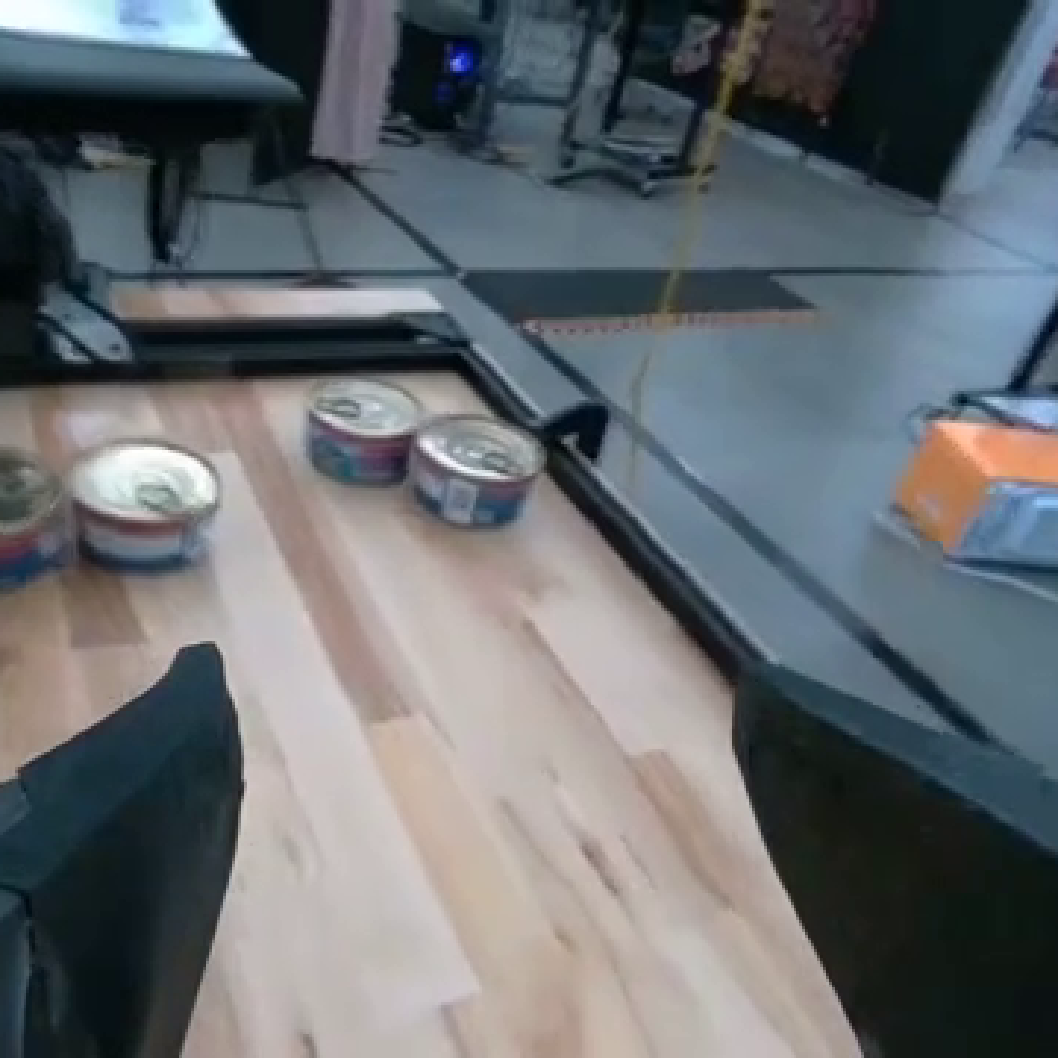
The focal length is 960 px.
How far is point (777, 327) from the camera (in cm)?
355.3
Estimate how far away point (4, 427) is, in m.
0.660
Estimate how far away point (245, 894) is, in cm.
40.4
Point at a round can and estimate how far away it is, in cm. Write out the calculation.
Pixel: (477, 456)
Edge pixels: (411, 451), (531, 491)
Size in the image = √((531 − 411)² + (491 − 451)²) = 126 px
Real size ≈ 8.6 cm
Distance = focal length × real size / size in the image = 960 × 8.6 / 126 = 65.5 cm
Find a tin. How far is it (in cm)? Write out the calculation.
Pixel: (360, 409)
Edge pixels: (307, 432), (415, 432)
Size in the image = 415 − 307 = 108 px
Real size ≈ 7.6 cm
Distance = focal length × real size / size in the image = 960 × 7.6 / 108 = 67.6 cm
